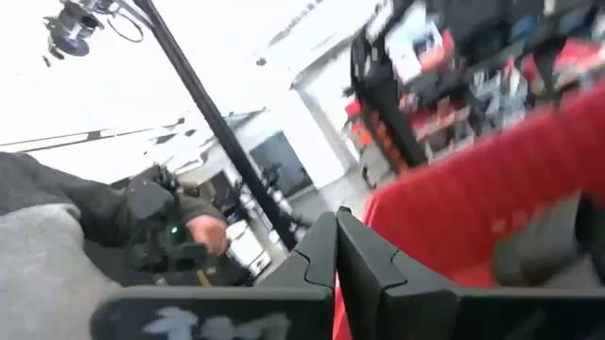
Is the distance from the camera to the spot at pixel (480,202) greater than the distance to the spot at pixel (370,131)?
no
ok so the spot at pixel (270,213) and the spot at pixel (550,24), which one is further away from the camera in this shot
the spot at pixel (270,213)
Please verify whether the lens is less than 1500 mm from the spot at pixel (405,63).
no
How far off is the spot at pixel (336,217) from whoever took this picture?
97 mm
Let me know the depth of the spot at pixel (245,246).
4113 mm
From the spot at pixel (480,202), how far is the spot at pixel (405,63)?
1983 mm
